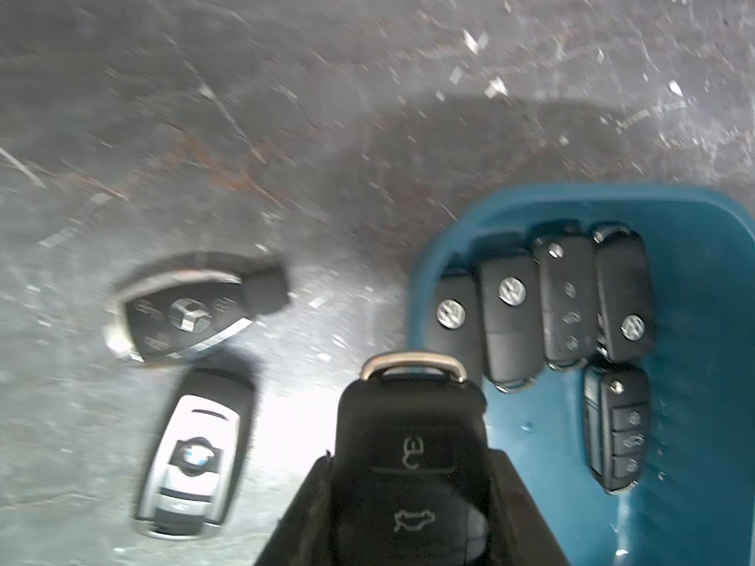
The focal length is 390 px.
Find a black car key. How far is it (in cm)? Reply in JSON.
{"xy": [616, 387], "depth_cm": 21.1}
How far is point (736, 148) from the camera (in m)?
0.240
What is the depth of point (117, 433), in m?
0.178
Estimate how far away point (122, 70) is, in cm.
16.5
